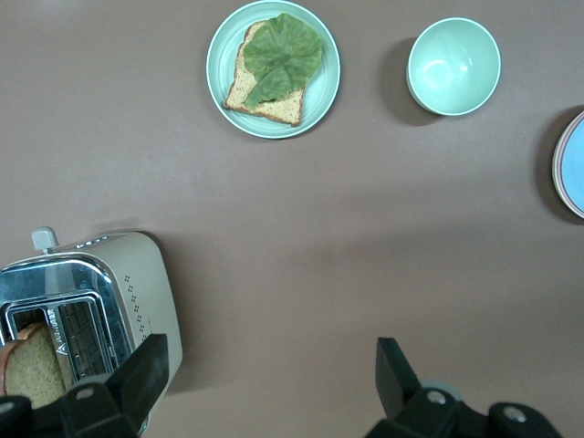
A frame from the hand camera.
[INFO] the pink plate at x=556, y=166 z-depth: 56 cm
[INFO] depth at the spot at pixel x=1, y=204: 56 cm
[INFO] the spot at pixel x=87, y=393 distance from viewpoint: 11 cm
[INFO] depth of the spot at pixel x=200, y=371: 60 cm
